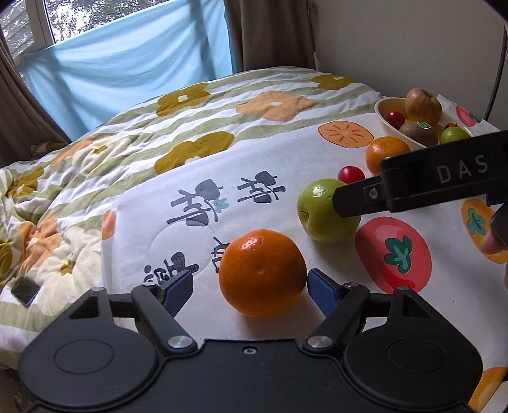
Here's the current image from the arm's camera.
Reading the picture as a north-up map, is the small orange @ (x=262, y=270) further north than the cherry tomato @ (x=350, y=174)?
no

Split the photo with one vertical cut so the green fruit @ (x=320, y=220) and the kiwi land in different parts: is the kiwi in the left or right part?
right

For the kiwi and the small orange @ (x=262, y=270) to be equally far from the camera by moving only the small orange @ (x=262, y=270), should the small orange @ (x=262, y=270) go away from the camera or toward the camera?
away from the camera

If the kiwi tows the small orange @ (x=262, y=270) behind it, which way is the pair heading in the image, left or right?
right

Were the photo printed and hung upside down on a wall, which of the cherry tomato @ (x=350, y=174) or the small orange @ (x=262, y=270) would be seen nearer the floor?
the cherry tomato

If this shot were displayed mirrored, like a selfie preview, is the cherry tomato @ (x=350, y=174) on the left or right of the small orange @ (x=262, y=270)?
left

